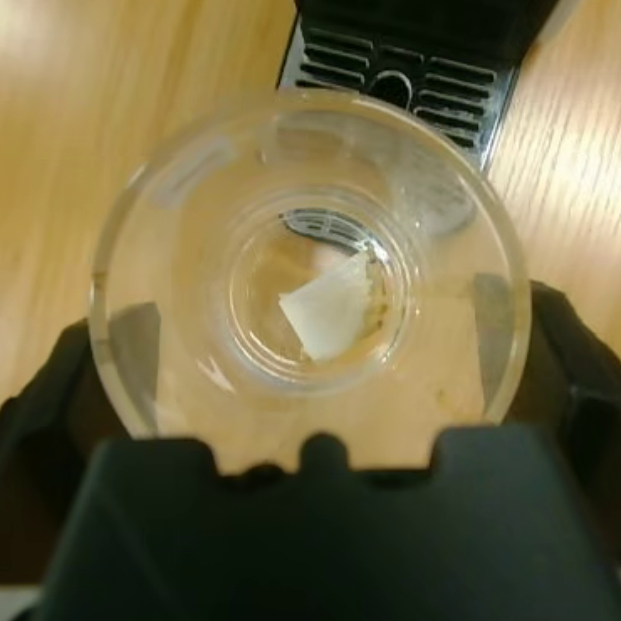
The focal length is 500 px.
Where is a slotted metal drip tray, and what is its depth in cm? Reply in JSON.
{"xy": [460, 98], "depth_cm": 18.1}
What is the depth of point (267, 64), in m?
0.213
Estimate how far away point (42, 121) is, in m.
0.226
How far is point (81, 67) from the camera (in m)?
0.223
